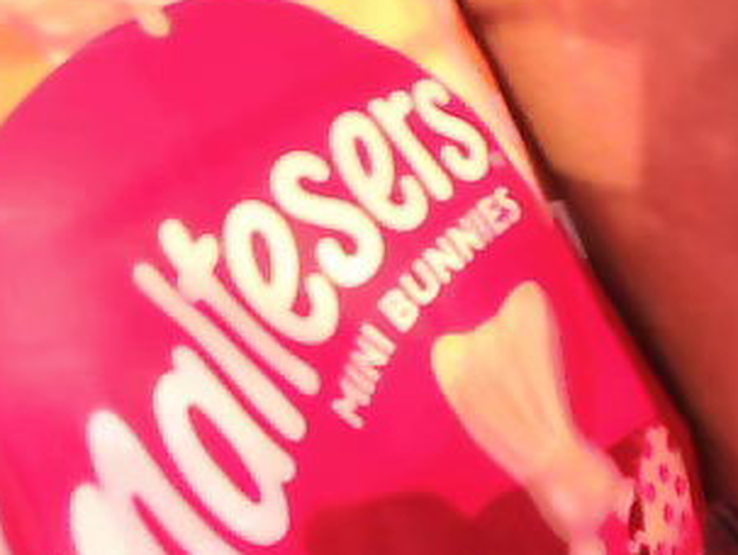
Depth estimate for pixel (688,380), please. (Unit: centimeters) Roughly is fine. Reply in plain English.
It's about 18 cm away.

Could you figure out which of pixel (3,332) and pixel (539,103) is farther away? Reply in plain English.
I'd go with pixel (539,103).

Depth of pixel (583,157) from the viewer (centimeters)? Roughly is fine. Reply in plain English.
16 cm, roughly.

closer to camera: pixel (675,88) or pixel (500,37)? Reply in plain English.
Pixel (675,88) is nearer the lens.

From this vantage point, how far off is pixel (653,101) (centimeters)? Roughly is fine. Reply in plain English.
Estimated at 15 cm.

Straight-line distance, pixel (653,101) to pixel (583,157) (centimeters)? Roughly is fine. Reply in plain English.
Somewhere around 2 cm.

